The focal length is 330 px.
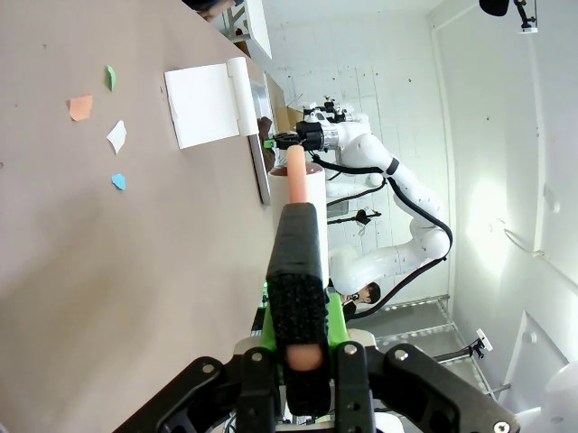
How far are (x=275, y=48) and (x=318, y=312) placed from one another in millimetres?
4223

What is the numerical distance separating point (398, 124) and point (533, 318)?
267.9 cm

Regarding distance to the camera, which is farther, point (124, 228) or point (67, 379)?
point (124, 228)

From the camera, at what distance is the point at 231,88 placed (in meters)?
0.400

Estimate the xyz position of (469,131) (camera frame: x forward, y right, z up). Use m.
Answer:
(3.015, 1.849, 1.086)

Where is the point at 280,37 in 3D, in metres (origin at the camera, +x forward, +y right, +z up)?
(3.557, -0.184, 2.440)

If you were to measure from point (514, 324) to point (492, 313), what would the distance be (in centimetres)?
43.3

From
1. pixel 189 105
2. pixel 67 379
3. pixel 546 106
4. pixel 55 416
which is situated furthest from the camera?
pixel 546 106

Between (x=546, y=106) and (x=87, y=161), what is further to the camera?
(x=546, y=106)

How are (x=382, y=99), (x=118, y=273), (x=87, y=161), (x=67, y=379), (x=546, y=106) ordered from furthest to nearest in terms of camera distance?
(x=382, y=99) > (x=546, y=106) > (x=118, y=273) > (x=87, y=161) > (x=67, y=379)

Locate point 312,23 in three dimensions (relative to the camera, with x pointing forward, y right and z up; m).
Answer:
(3.446, 0.219, 2.597)

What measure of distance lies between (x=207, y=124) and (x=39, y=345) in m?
0.331

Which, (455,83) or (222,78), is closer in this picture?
(222,78)

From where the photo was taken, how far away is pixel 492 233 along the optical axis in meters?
2.830

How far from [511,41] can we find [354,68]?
2046 millimetres

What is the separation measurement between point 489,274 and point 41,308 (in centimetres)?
355.0

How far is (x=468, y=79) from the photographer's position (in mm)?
2782

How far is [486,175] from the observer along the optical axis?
9.296 feet

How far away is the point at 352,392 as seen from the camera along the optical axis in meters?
0.082

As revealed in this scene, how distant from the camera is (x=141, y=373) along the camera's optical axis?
0.244m

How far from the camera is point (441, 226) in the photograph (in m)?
0.929

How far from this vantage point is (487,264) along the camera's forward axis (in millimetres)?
2984

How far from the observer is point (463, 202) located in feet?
11.322
